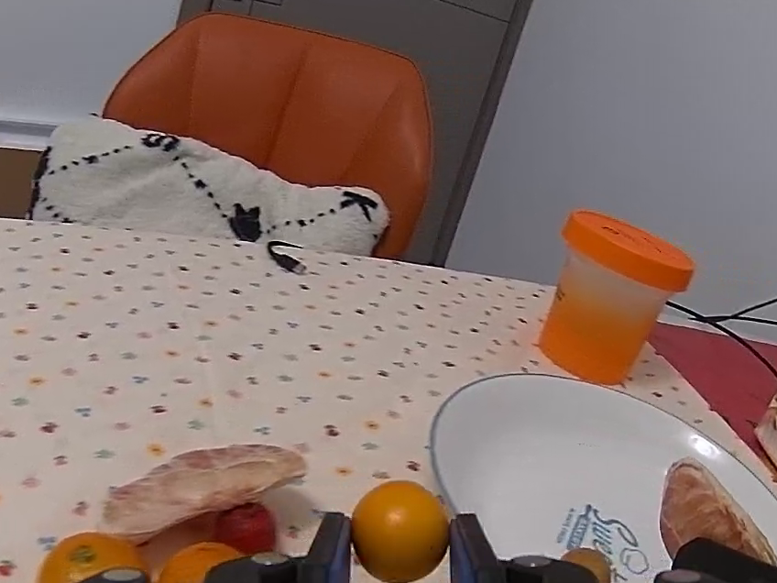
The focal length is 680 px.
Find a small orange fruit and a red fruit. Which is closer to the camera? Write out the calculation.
Small orange fruit: at (398, 527), depth ≈ 14.5 cm
Red fruit: at (250, 527), depth ≈ 24.4 cm
Depths: 14.5 < 24.4
Answer: small orange fruit
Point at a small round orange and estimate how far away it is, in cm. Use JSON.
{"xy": [92, 552], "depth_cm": 19.0}
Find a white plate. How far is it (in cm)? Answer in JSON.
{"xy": [560, 466], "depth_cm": 35.7}
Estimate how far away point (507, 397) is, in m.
0.36
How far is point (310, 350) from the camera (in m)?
0.41
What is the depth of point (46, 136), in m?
1.40
